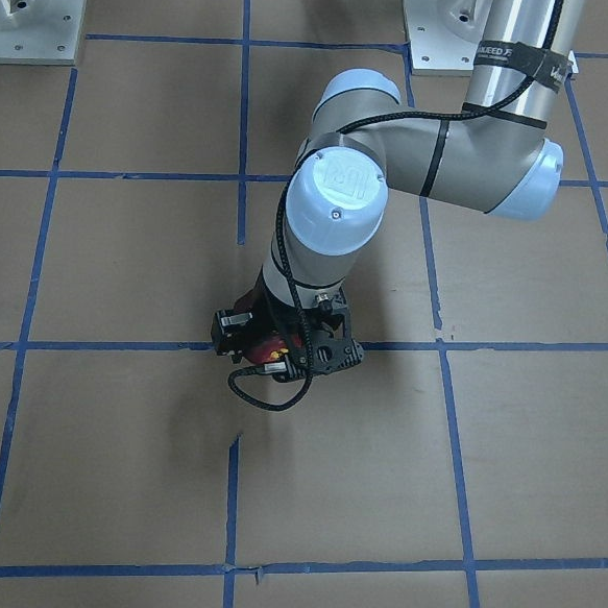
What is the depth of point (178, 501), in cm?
76.5
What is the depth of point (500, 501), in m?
0.78
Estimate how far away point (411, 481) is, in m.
0.79
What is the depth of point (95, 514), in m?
0.75
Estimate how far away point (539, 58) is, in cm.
59.4
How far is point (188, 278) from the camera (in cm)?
89.5
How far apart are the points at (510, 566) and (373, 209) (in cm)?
43.8
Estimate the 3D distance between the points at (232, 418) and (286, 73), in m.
0.52
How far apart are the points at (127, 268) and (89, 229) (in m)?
0.08
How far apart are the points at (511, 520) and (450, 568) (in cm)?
8.5
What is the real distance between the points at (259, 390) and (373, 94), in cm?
36.9
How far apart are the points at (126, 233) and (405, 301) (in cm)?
36.0
